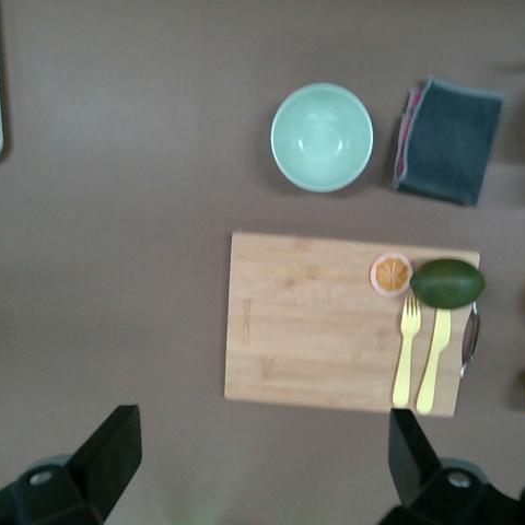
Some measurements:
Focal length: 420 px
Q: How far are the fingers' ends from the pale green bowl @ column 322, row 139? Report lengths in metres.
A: Around 0.429 m
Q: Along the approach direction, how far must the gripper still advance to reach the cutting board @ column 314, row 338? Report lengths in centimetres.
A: Around 40.9 cm
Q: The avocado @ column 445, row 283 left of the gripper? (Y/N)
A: N
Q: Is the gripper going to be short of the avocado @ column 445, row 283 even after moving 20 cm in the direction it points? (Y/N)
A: Y
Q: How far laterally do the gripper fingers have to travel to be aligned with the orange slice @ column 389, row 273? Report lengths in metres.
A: 0.137 m right
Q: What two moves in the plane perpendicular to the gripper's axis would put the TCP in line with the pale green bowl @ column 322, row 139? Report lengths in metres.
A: 0.046 m right, 0.173 m up
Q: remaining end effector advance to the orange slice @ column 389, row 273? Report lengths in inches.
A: Around 15.6 in
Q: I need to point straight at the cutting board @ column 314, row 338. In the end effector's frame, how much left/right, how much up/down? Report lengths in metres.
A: 0.039 m right, 0.090 m down
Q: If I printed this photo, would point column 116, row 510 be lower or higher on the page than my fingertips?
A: Lower
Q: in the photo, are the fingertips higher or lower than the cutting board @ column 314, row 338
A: Lower
